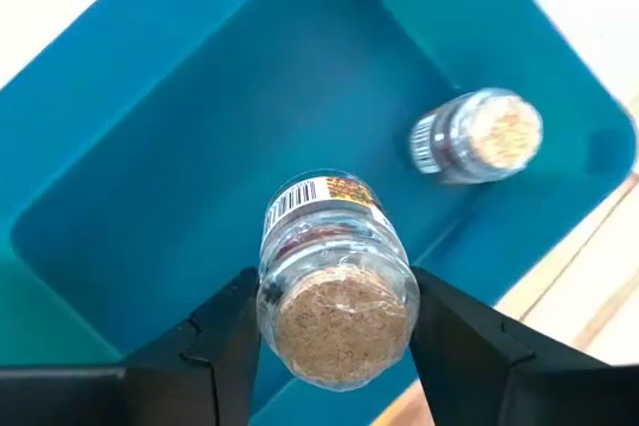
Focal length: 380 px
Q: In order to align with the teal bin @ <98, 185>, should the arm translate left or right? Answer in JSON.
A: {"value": "left"}
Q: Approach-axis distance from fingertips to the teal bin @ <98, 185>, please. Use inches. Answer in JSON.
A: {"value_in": 3.8}
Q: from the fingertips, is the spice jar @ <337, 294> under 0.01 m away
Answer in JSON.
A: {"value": false}
